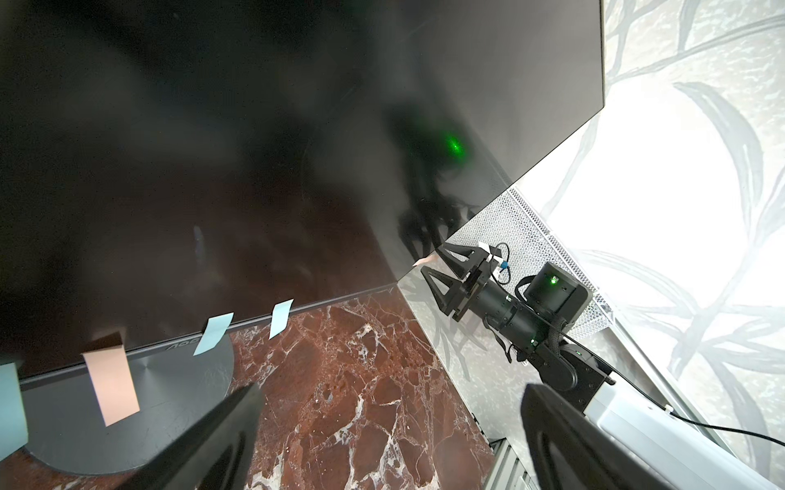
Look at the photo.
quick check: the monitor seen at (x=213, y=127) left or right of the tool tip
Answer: I'm going with left.
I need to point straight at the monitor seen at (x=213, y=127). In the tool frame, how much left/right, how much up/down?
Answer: Move the gripper 0.067 m to the left and 0.078 m up.
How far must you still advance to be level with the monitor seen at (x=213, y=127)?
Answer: About 0.049 m.
